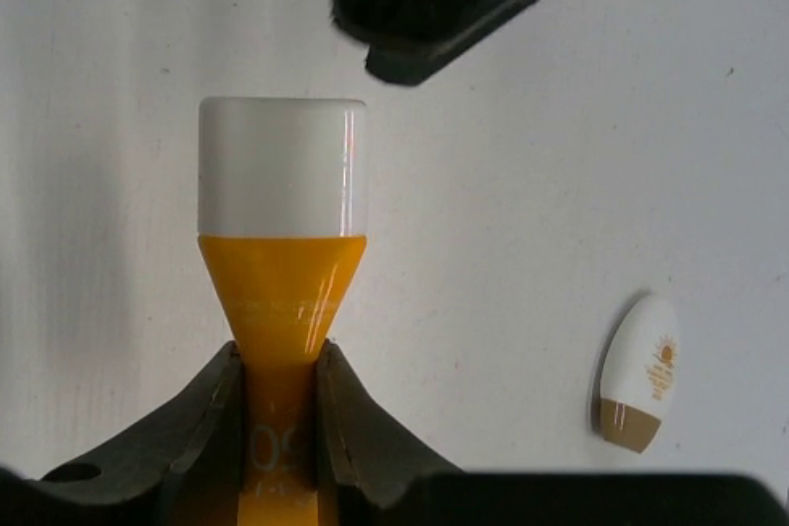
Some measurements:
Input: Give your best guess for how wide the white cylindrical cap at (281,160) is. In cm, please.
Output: Roughly 3.2cm.
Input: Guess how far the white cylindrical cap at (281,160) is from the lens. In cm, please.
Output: Looks like 12.0cm.
